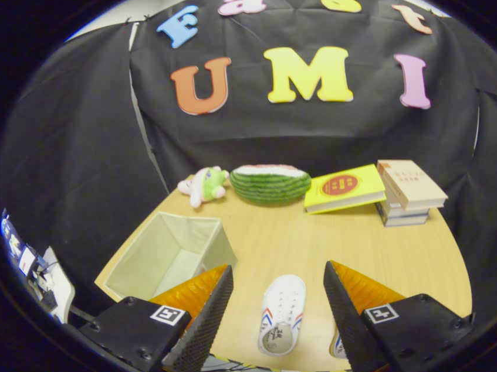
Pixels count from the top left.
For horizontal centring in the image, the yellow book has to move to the left.
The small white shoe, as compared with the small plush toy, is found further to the right in the image.
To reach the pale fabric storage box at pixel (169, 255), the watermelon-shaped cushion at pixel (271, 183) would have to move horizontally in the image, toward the left.
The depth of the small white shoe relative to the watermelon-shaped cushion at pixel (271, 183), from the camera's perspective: closer.
